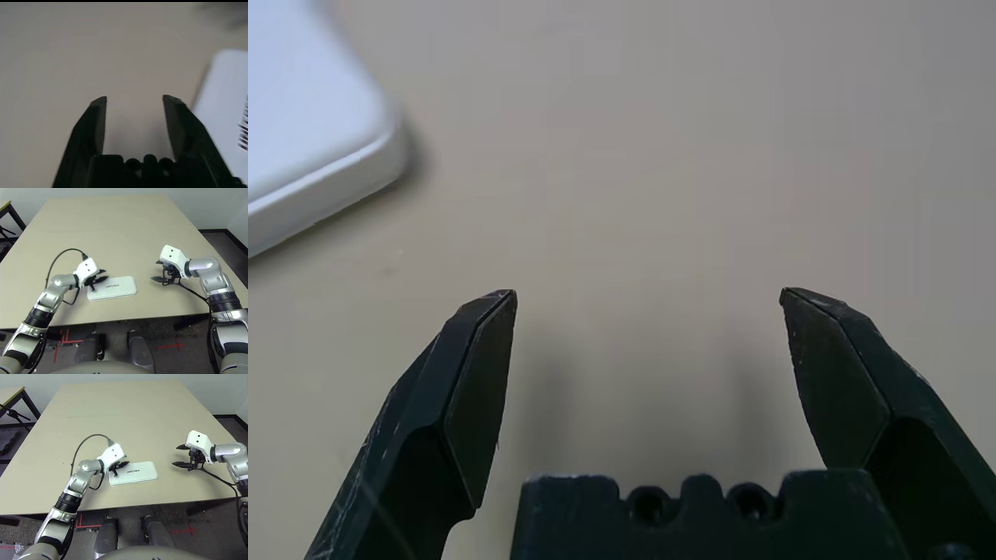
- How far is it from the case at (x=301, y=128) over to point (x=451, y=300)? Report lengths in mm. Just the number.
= 86
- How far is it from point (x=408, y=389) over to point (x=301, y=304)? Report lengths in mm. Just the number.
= 106
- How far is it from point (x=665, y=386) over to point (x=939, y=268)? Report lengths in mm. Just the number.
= 172
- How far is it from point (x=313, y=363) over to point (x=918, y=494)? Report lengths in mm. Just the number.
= 175
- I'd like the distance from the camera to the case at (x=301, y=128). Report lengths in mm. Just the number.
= 173
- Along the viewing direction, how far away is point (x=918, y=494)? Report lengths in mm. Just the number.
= 76
